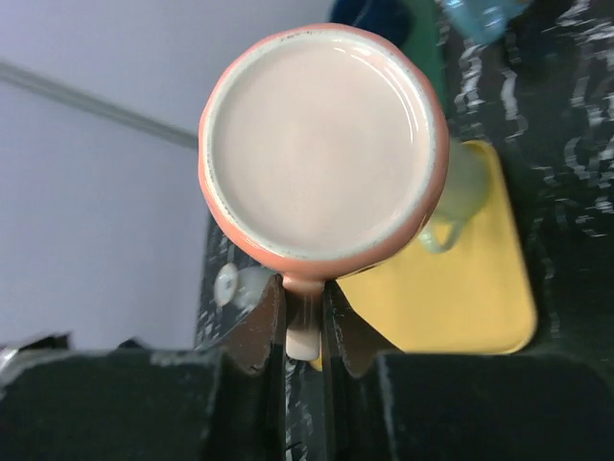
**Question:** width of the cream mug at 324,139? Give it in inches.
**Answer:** It's about 2.9 inches across.

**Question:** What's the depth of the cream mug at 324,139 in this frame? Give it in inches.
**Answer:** 4.4 inches, roughly.

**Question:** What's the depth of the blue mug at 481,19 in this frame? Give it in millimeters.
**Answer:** The blue mug at 481,19 sits about 374 millimeters away.

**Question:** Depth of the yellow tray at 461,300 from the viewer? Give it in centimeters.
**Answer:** I'd say 38.0 centimeters.

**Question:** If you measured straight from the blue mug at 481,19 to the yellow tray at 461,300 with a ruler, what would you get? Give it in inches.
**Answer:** Roughly 11.2 inches.

